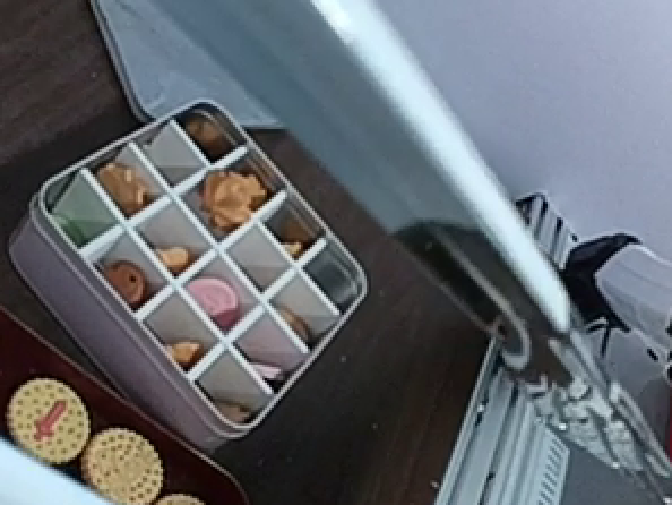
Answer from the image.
[request] For this image, determine the depth of point (x=184, y=338).
[reply] 43.9 cm
[request] Can you tell me whether point (x=474, y=367) or point (x=202, y=465) is closer to the camera?
[reply] point (x=202, y=465)
[request] Tell me the distance from the viewpoint to point (x=306, y=472).
[reply] 49.2 cm
[request] If I drew a straight line from point (x=474, y=367) to point (x=306, y=472), how long would it be?
[reply] 23.0 cm
[request] What is the distance between the camera and point (x=535, y=130)?
[reply] 89.4 cm
[request] How much distance separates the camera from point (x=582, y=270)?
[reply] 70.4 cm
[request] Range to point (x=317, y=492)?
[reply] 49.0 cm
[request] need distance point (x=535, y=130) to point (x=317, y=492)
[reply] 56.8 cm
